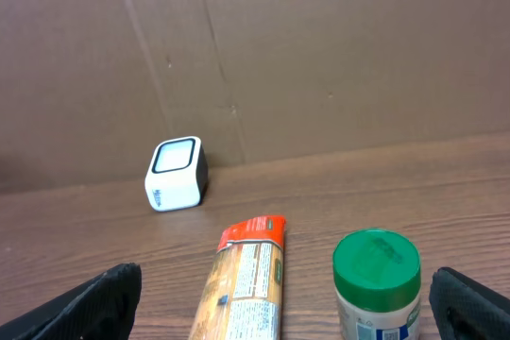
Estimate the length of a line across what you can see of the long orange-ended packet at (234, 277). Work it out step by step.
Real span ≈ 7.9 cm
Opposite edges: (208, 276), (281, 279)
Apparent span = √((281 - 208)² + (279 - 276)²) = 73 px
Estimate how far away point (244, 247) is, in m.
0.349
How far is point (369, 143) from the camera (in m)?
0.615
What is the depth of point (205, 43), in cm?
55.9
